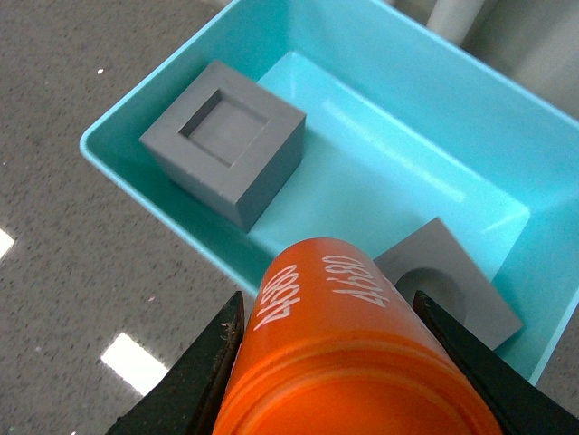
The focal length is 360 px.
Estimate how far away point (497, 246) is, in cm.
32.7
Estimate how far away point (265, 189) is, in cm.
29.3
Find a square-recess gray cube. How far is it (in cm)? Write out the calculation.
Pixel: (228, 140)
Endpoints: (175, 99), (285, 181)
Size in pixels = √((285 - 175)² + (181 - 99)²) = 137 px
True size ≈ 11.0 cm
Depth = focal length × true size / size in pixels = 360 × 11.0 / 137 = 28.9 cm
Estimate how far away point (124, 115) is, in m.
0.250
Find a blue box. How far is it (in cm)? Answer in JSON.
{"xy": [421, 135], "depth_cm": 35.6}
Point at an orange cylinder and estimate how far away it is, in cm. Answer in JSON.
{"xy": [338, 357], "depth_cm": 5.7}
